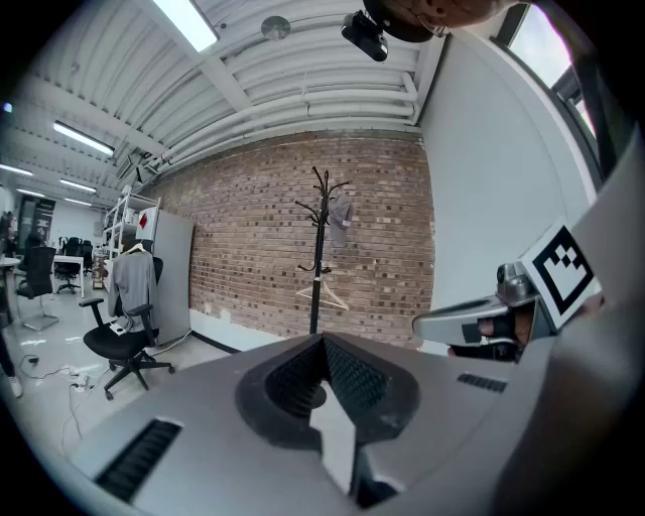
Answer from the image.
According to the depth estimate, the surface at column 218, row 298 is 1.53 m from the camera.
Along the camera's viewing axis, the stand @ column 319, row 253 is 1.06 m out.
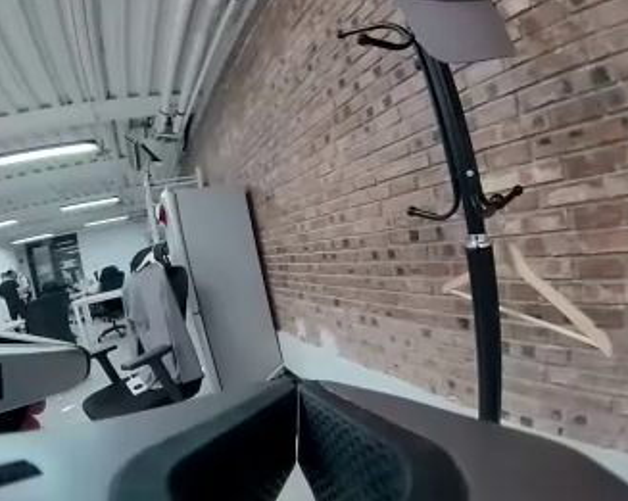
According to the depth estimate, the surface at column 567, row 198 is 0.57 m from the camera.
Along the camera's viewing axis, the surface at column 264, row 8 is 1.46 m out.
